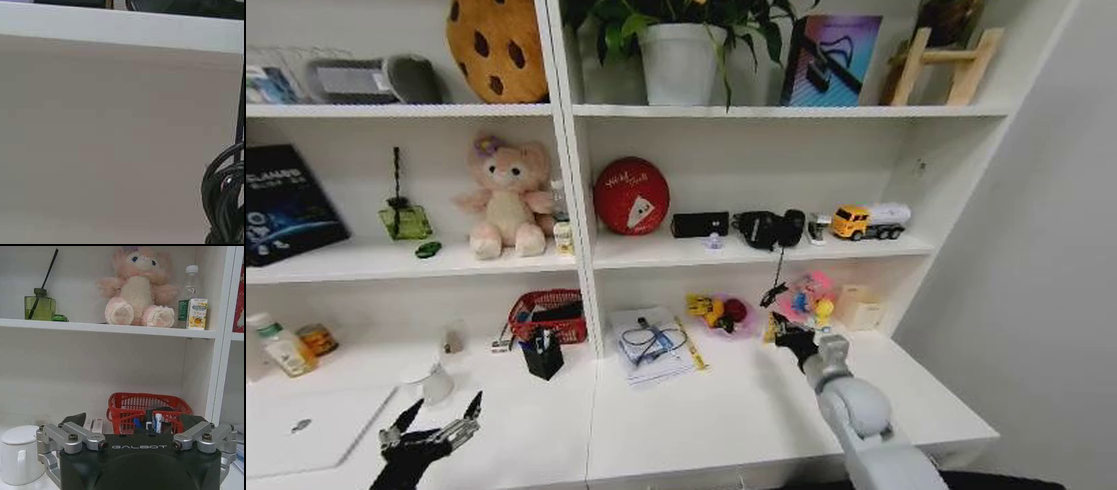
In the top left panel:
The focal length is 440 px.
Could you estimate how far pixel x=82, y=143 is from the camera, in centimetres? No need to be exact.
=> approximately 48 centimetres
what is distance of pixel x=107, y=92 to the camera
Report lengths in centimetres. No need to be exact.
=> approximately 48 centimetres
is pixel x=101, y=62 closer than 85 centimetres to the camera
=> yes
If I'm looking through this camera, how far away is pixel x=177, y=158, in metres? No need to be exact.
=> approximately 0.47 metres
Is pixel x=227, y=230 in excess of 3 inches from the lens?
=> yes
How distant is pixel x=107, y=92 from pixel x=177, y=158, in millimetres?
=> approximately 104 millimetres
